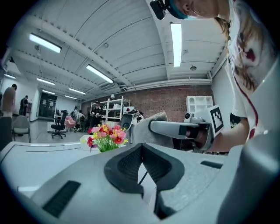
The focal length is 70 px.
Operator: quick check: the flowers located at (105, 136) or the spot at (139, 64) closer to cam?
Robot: The flowers located at (105, 136)
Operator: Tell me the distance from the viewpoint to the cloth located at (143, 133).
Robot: 0.5 ft
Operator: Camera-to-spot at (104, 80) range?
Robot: 10.5 ft
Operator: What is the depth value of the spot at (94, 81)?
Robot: 10.4 ft
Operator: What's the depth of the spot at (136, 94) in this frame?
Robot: 11.5 ft
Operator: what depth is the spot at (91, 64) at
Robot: 6.4 ft
